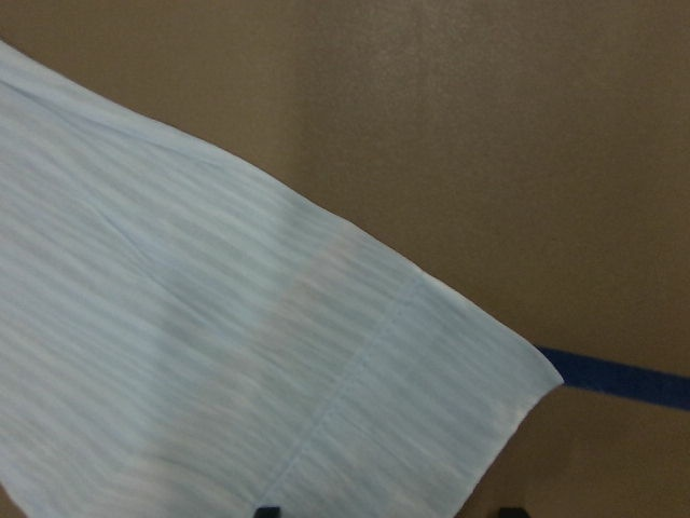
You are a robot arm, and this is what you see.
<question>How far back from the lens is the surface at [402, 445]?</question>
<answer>14.7 cm</answer>
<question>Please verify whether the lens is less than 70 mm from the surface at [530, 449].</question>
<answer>no</answer>
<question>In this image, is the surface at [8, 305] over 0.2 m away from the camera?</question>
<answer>no</answer>
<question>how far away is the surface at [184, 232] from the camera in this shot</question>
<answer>14.9 cm</answer>
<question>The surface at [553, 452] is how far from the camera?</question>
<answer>14.8 cm</answer>
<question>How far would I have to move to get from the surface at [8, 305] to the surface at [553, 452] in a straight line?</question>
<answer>16.9 cm</answer>
